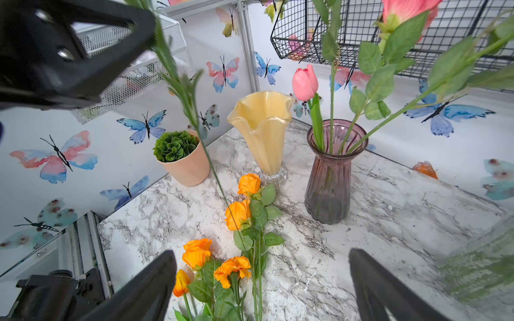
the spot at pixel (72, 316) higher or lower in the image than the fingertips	Lower.
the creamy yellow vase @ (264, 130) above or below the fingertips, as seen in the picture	Above.
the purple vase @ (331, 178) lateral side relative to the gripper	Right.
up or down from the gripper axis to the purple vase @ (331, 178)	Down.
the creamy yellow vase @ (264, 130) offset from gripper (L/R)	1.0cm to the right.
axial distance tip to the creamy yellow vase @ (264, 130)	28.3cm.
